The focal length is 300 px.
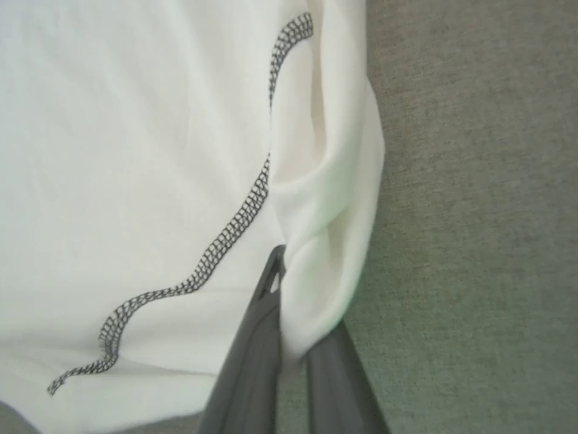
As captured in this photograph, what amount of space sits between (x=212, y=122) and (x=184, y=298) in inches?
3.14

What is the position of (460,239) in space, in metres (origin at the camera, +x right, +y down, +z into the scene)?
(0.058, 0.007, 0.099)

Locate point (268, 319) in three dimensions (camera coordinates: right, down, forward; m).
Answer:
(-0.005, 0.025, 0.073)

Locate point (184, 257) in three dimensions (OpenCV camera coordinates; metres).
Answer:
(-0.047, 0.018, 0.133)

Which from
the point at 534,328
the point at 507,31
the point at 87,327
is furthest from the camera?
the point at 87,327

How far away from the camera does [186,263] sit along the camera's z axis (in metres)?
0.132

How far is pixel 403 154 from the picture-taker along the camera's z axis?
4.33 inches

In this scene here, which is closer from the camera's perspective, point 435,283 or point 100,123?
point 435,283

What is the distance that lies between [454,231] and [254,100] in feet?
0.316

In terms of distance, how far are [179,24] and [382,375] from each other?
191 millimetres

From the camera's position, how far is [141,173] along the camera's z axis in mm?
151

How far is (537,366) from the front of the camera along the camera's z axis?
87mm

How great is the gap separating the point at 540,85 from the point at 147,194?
0.170 metres

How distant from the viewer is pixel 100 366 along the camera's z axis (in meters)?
0.139

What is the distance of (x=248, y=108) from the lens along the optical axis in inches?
5.18

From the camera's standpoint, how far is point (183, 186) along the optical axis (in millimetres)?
139

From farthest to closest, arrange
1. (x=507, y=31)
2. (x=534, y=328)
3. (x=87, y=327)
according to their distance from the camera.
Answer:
(x=87, y=327) > (x=507, y=31) > (x=534, y=328)

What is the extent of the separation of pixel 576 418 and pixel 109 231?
19.7cm

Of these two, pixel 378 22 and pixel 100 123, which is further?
pixel 100 123

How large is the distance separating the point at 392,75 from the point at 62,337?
0.199 meters

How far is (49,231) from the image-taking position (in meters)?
0.165

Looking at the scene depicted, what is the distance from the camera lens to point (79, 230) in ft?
0.520

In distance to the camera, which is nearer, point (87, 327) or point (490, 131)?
point (490, 131)
